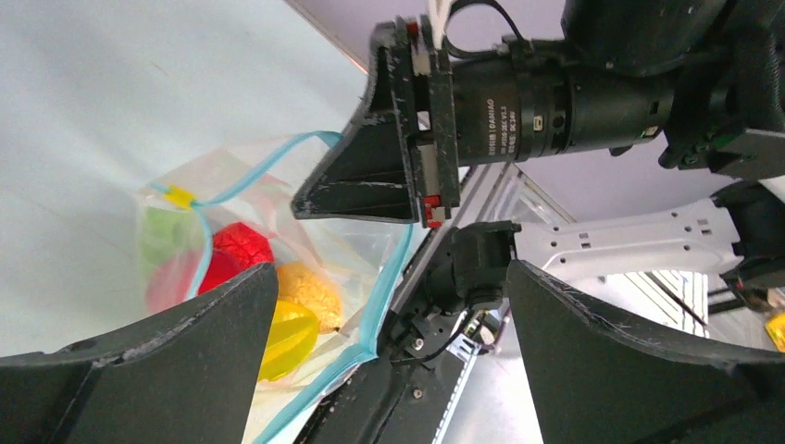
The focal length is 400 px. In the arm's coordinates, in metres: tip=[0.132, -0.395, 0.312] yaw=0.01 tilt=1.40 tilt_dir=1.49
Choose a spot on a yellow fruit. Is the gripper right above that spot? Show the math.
Yellow fruit: at (292, 335)
Spot straight below the gripper: (275, 359)
Offset right in the image ≈ 0.009 m
Offset up in the image ≈ 0.018 m
Image right, in the arm's axes = (cos(yaw), sin(yaw)) = (cos(0.01), sin(0.01)) = (1.000, 0.010)
Image up, in the arm's axes = (-sin(yaw), cos(yaw)) = (-0.010, 1.000)
Move = offset right · image right + offset up · image up = 0.009 · (1.000, 0.010) + 0.018 · (-0.010, 1.000) = (0.009, 0.018) m
Target = tip + move = (0.132, -0.395) + (0.009, 0.018) = (0.141, -0.377) m
Length of the move = √(0.009² + 0.018²) = 0.02012 m
Lined up (within 0.02 m)? 0.02012 ≥ 0.02, so no
